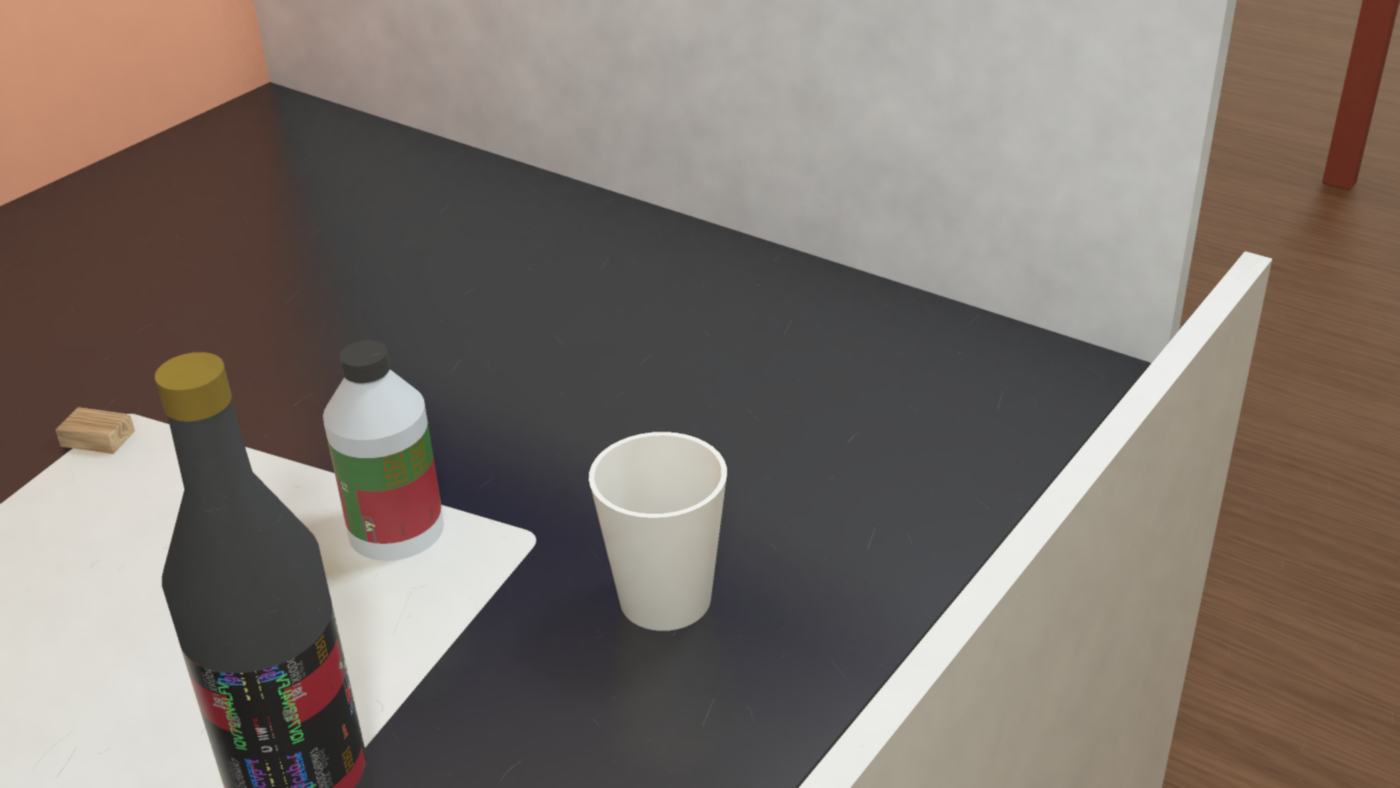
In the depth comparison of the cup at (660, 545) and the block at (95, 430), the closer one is the cup.
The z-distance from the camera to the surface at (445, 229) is 55.7 inches.
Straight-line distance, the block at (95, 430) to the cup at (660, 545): 18.9 inches.
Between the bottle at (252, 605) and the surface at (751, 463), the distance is 18.2 inches.
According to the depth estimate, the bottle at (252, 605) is 28.7 inches from the camera.
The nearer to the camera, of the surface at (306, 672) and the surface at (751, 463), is the surface at (306, 672).
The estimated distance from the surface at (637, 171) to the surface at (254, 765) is 30.6 inches.
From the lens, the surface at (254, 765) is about 31.0 inches away.
